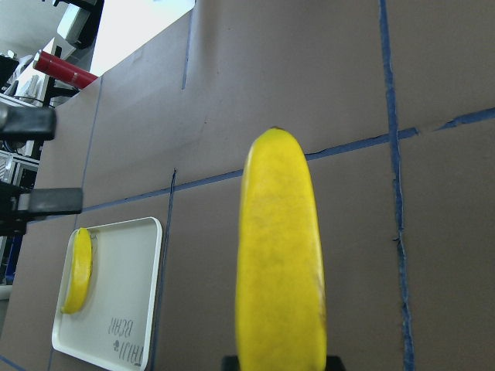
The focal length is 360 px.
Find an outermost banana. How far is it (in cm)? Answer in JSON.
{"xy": [281, 313], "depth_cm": 12.0}
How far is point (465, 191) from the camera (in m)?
0.33
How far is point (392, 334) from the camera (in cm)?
34.1
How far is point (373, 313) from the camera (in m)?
0.36
